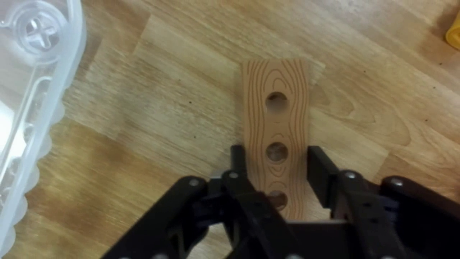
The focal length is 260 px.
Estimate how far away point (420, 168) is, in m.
0.173
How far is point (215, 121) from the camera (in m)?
0.163
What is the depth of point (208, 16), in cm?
15.5
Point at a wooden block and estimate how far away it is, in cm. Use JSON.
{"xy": [276, 123], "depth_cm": 15.8}
